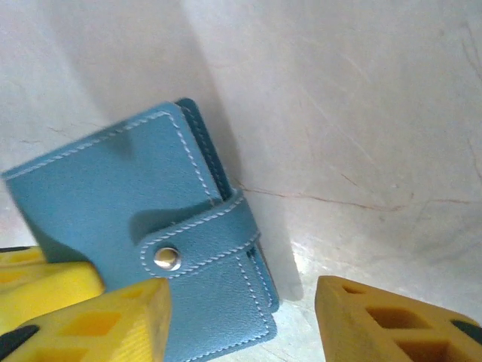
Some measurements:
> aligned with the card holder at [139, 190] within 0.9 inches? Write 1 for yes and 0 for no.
0
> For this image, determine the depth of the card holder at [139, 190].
4.2 inches
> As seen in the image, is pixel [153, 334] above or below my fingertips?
below
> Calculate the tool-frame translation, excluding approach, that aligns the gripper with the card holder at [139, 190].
1.5 inches left and 0.9 inches up
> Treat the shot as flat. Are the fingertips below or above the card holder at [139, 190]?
below
